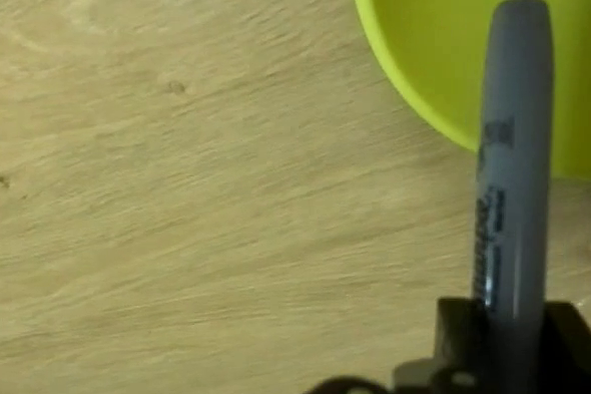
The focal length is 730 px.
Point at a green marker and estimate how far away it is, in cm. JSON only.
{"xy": [517, 139], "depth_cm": 15.7}
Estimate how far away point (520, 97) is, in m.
0.16
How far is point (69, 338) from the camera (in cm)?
49.5
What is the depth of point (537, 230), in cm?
15.7
